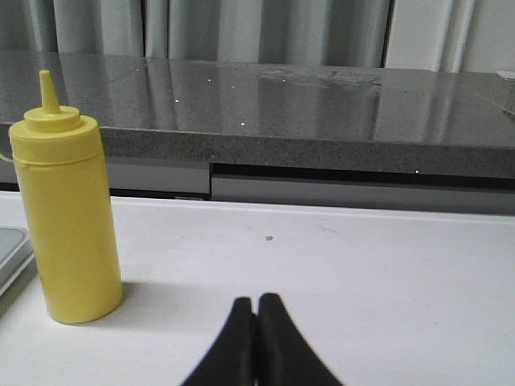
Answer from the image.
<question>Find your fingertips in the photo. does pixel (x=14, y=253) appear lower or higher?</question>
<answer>higher</answer>
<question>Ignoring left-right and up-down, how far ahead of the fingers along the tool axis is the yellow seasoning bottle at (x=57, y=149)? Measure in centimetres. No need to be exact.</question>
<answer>20 centimetres</answer>
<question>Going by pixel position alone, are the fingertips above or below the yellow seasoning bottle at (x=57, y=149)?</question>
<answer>below</answer>
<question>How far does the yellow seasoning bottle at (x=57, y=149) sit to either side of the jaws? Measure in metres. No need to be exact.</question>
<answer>0.14 metres to the left</answer>
